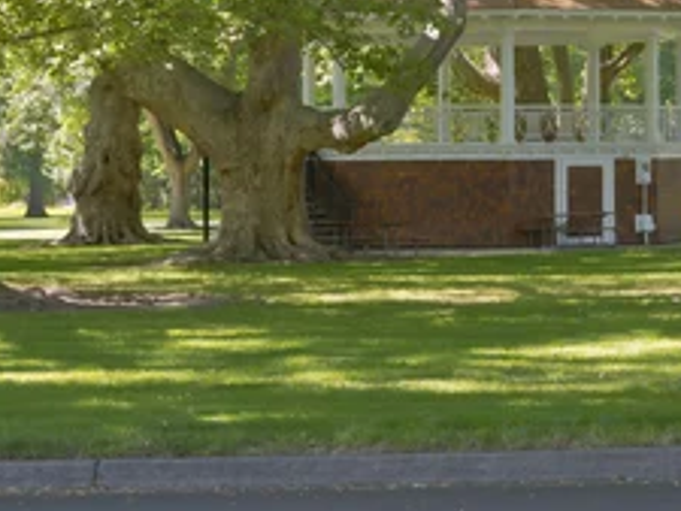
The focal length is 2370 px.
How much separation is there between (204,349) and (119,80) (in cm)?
1976

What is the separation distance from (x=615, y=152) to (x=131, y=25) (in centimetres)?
1502

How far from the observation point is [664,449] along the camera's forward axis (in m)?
11.9

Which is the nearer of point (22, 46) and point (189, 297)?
point (189, 297)

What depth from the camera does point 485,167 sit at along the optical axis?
143 ft

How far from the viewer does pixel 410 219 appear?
142 ft

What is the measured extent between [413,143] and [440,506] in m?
32.7

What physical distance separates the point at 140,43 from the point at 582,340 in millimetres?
13417

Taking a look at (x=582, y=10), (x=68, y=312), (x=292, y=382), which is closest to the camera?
(x=292, y=382)

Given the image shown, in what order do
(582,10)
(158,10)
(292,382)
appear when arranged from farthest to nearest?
(582,10), (158,10), (292,382)

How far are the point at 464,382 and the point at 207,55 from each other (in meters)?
20.9

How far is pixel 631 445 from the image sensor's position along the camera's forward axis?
12.2m

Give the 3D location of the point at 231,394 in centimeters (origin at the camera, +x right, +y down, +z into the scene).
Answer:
(-67, 86, 1487)

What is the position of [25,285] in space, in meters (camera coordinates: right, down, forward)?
(-3.86, 0.37, 29.58)

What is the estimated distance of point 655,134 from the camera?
44687 mm

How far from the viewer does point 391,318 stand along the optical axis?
22.4m

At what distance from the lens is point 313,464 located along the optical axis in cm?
1185

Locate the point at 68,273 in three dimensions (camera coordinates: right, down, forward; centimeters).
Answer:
(-385, 25, 3404)

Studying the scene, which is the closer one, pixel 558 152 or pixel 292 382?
pixel 292 382

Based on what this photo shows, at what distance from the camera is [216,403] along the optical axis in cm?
1426

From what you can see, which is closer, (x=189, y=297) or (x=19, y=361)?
(x=19, y=361)

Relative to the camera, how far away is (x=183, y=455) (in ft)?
39.6

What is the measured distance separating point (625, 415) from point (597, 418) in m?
0.22
